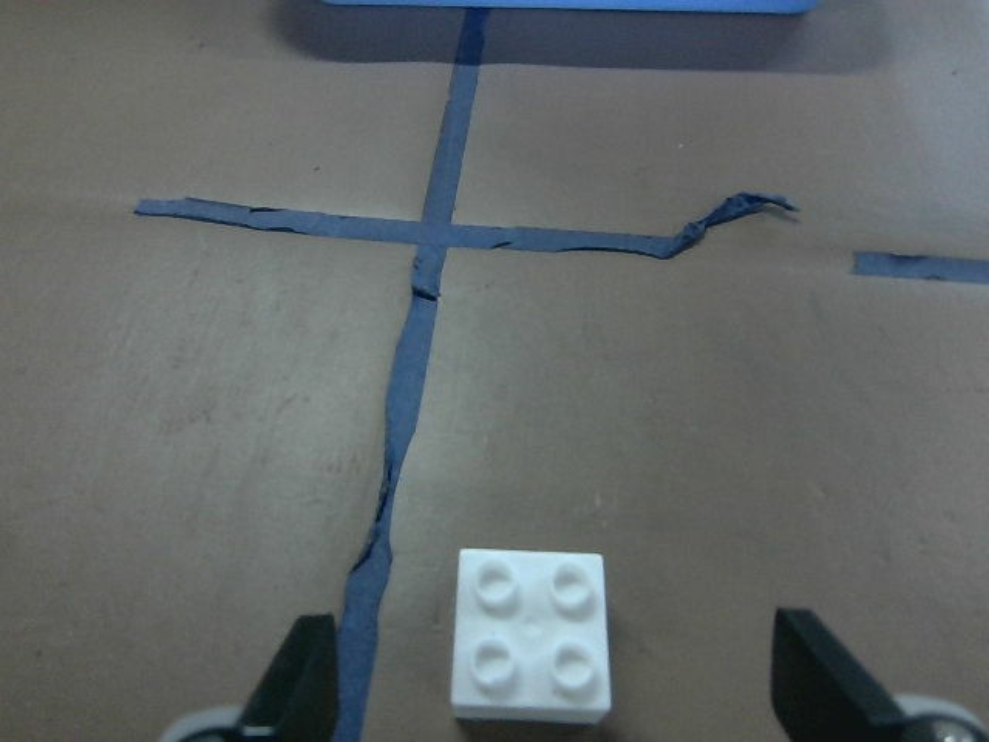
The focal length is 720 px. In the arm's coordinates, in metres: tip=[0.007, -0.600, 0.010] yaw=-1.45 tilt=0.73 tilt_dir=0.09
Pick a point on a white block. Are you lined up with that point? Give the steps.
White block: pixel (530, 640)
Going straight down, the gripper lands at: (550, 629)
Error right in the image ≈ -0.006 m
Error up in the image ≈ -0.004 m
Image right, in the arm's axes = (cos(yaw), sin(yaw)) = (cos(-1.45), sin(-1.45)) = (0.121, -0.993)
Image up, in the arm's axes = (-sin(yaw), cos(yaw)) = (0.993, 0.121)
Move = error right × image right + error up × image up = -0.006 × (0.121, -0.993) + (-0.004) × (0.993, 0.121) = (-0.005, 0.005) m
Target = tip + move = (0.007, -0.600) + (-0.005, 0.005) = (0.002, -0.595) m
Length of the move = √((-0.005)² + 0.005²) = 0.007 m
Lined up (within 0.02 m)? 0.007 < 0.02, so yes
